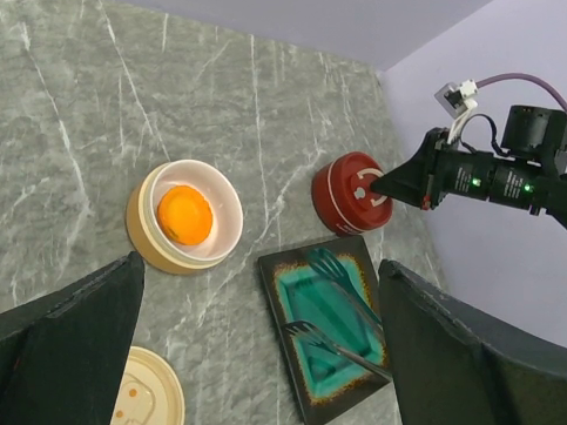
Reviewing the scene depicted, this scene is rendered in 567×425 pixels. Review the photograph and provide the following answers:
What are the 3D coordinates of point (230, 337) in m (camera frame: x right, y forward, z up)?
(-0.059, 0.510, -0.139)

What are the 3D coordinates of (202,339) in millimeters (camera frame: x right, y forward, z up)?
(-86, 486, -135)

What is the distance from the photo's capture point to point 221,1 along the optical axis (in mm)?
625

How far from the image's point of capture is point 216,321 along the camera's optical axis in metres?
0.505

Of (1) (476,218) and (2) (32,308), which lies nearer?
(2) (32,308)

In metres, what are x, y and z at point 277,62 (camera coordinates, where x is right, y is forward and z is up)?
(-0.009, 0.728, 0.237)

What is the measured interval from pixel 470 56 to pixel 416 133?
172mm

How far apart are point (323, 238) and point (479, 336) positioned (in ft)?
1.911

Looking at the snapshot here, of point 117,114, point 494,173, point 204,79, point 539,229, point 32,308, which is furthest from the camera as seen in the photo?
point 539,229

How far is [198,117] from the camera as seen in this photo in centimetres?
58.3

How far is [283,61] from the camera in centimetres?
74.1

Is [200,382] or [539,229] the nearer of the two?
[200,382]

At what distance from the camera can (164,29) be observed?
0.592 metres

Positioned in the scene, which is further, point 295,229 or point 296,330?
point 295,229

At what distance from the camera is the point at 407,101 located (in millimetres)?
947

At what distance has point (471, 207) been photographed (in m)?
0.870

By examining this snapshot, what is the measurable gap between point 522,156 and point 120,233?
0.459 metres

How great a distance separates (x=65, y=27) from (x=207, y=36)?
200 millimetres

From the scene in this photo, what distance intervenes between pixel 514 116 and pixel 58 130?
19.88 inches

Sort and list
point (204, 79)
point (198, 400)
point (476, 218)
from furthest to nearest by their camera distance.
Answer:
1. point (476, 218)
2. point (204, 79)
3. point (198, 400)

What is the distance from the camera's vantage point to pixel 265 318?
55.1cm

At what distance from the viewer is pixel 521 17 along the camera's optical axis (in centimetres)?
78.4

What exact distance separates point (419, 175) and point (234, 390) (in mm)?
351
